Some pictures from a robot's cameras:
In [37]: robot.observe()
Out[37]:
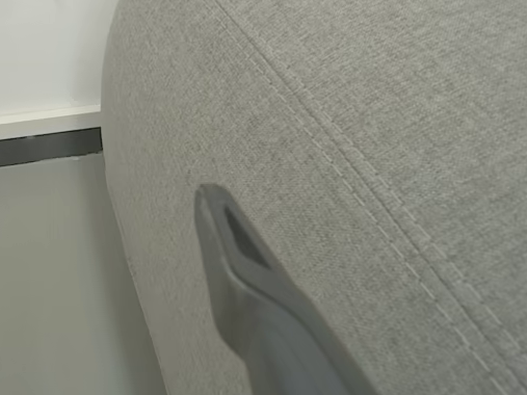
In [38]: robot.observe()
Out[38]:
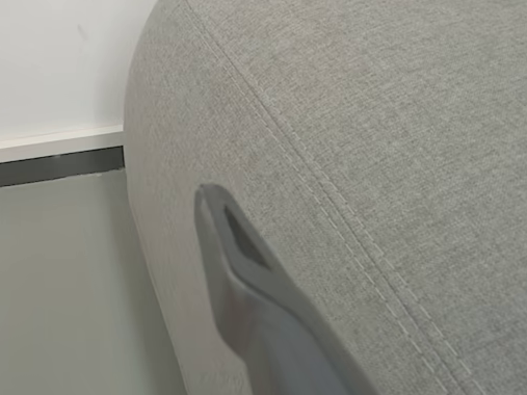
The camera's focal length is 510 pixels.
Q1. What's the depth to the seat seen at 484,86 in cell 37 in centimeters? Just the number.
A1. 18

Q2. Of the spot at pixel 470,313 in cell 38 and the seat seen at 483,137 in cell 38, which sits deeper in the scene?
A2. seat seen at 483,137 in cell 38

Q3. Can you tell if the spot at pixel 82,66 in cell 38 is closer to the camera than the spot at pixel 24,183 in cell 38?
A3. Yes.

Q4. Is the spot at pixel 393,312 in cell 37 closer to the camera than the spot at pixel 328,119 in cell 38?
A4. Yes.

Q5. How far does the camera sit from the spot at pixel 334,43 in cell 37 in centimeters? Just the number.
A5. 20

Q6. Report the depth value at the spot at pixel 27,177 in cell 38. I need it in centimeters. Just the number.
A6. 68

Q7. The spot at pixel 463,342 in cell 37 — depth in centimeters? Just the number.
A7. 14

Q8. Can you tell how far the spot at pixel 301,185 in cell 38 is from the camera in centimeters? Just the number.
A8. 23

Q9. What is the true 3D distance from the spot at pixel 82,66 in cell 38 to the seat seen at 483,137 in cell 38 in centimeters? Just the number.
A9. 50

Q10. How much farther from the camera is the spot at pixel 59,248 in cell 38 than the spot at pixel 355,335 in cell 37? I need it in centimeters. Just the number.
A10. 48

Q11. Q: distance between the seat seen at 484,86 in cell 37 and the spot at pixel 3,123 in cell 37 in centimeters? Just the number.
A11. 57

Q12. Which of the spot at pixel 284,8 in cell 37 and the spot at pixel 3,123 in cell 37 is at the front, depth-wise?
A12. spot at pixel 284,8 in cell 37

